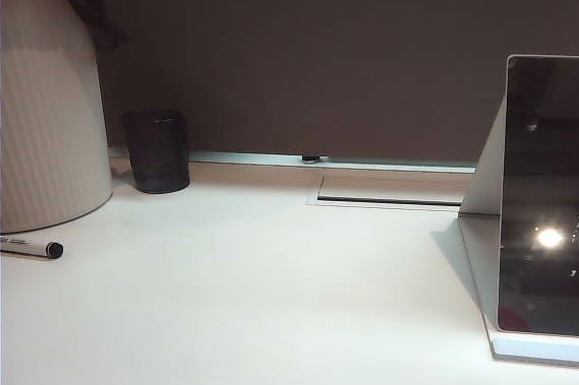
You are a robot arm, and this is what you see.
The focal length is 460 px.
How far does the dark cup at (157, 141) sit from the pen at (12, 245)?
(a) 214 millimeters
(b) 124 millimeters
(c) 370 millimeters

(a) 214 millimeters

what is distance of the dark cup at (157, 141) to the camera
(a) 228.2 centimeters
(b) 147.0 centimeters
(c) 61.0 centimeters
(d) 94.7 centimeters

(c) 61.0 centimeters

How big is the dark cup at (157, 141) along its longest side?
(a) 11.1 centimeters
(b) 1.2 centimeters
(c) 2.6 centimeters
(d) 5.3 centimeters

(a) 11.1 centimeters

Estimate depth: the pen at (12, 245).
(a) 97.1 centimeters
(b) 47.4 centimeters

(b) 47.4 centimeters

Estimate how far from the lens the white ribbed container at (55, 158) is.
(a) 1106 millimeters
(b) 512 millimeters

(b) 512 millimeters

